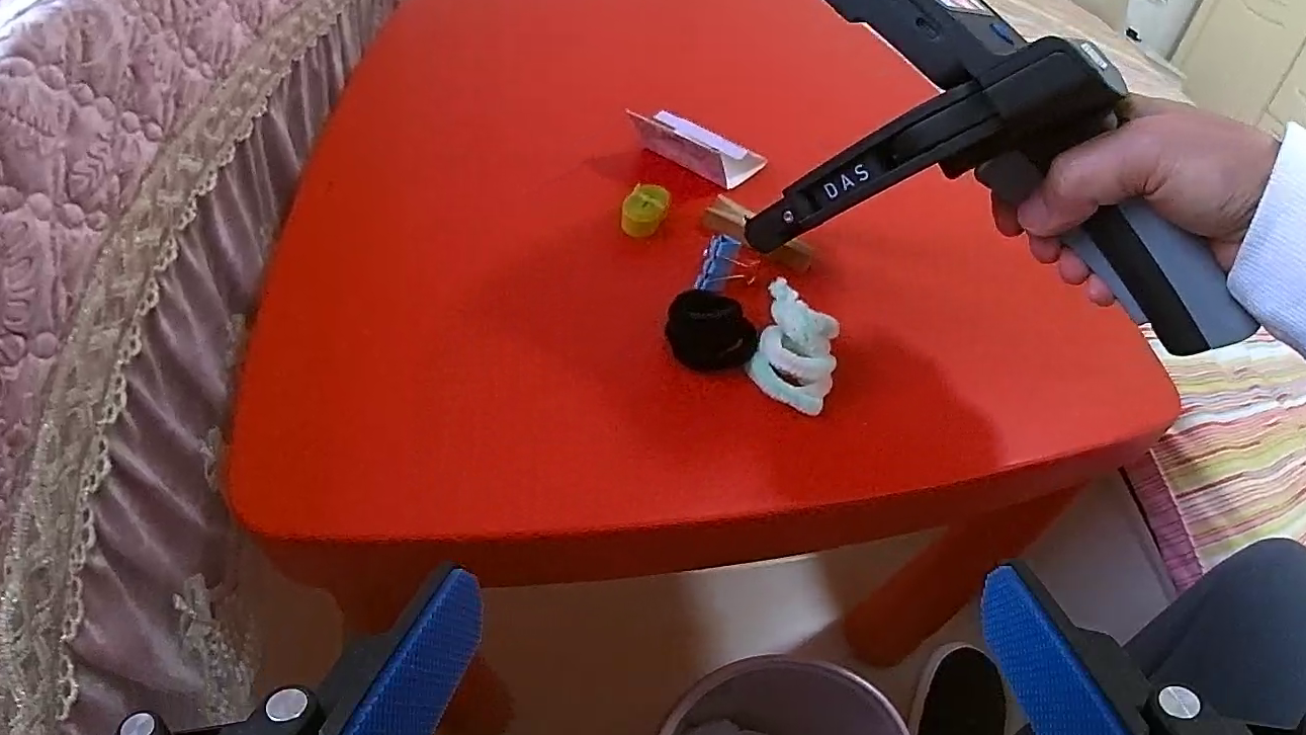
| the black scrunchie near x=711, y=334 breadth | 0.037 m. |
